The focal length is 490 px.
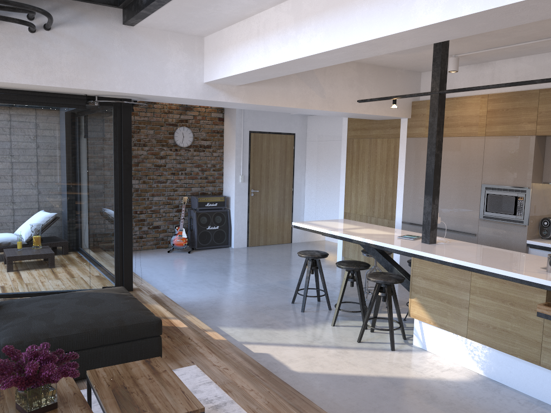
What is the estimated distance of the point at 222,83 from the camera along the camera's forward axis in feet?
16.5

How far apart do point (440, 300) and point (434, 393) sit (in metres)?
0.83

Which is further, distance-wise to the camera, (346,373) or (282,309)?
(282,309)

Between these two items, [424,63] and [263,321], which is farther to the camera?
[424,63]

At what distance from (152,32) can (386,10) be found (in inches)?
103

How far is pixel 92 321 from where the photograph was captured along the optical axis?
3323mm

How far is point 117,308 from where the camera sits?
11.8ft

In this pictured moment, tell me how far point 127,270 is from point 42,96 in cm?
194

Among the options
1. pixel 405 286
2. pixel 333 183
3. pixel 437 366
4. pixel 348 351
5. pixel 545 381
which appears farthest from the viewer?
pixel 333 183

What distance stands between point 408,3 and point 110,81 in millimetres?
2877

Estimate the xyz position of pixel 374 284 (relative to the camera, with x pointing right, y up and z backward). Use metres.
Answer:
(1.35, -1.06, -6.71)

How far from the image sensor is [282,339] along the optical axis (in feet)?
15.1

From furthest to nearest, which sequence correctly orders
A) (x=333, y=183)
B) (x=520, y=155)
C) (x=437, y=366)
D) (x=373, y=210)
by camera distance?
(x=333, y=183) > (x=373, y=210) > (x=520, y=155) > (x=437, y=366)

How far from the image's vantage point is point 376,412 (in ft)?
10.9

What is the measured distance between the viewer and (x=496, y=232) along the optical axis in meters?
5.64

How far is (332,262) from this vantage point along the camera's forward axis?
797cm

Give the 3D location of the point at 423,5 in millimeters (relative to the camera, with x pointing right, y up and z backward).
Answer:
(790, 1073, -2642)

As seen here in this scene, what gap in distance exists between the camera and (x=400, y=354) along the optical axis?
170 inches

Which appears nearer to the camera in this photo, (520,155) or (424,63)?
(520,155)

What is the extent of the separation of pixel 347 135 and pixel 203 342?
4704 mm

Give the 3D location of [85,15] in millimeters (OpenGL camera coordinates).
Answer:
(-1670, 1683, -4371)

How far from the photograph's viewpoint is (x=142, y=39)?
15.3 feet

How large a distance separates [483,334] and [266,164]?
590 centimetres
